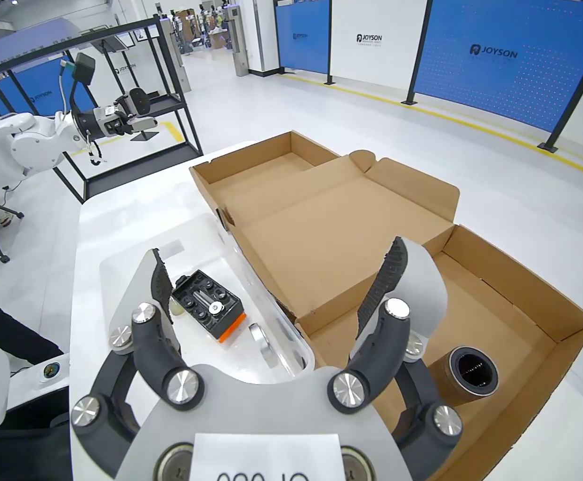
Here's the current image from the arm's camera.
In terms of depth, which comes first from the camera: the spot at pixel (392,127) or the silver disc at (262,345)?
the silver disc at (262,345)

What's nearer the camera in this picture, the black cylinder at (472,369) or the spot at pixel (219,106)?
the black cylinder at (472,369)

What is the distance between the black cylinder at (472,369) and the spot at pixel (392,127), measured point to point? Use feet.
8.7 ft

Let me know the depth of the spot at pixel (193,74). Use feet.
14.1 ft

Say whether the spot at pixel (355,87) is located less than 20 ft from the camera that shot this. Answer yes or no.
yes

